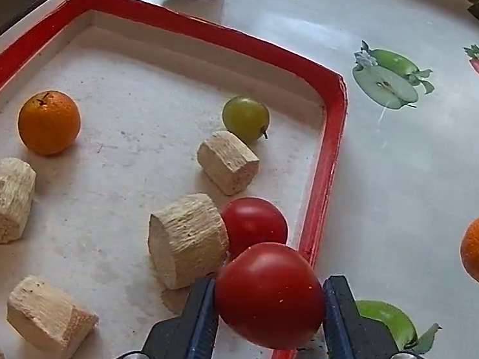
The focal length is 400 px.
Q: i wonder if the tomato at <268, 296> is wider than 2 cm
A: Yes.
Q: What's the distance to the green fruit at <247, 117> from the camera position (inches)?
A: Somewhere near 8.8 in.
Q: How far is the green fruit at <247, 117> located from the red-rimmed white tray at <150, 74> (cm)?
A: About 8.1 cm.
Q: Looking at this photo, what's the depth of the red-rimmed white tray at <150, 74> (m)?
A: Estimated at 0.252 m.
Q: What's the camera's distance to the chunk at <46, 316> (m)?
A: It's 0.125 m away.
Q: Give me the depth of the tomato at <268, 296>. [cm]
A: 10.8 cm from the camera.
